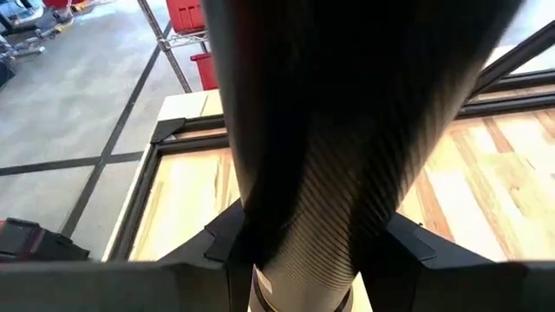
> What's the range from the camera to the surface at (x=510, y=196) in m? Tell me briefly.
It's about 0.371m away.
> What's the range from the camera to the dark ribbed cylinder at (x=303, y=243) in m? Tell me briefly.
It's about 0.070m away.
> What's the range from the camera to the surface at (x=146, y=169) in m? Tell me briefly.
It's about 0.518m away.
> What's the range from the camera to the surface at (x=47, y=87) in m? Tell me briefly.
It's about 2.419m away.
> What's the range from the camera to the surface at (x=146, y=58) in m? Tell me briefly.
It's about 2.418m away.
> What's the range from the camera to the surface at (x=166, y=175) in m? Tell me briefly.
It's about 0.515m away.
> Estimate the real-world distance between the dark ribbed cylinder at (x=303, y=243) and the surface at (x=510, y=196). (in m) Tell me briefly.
Somewhere around 0.428m.
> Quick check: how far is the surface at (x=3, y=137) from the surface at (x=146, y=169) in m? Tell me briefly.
Straight line: 2.316m.
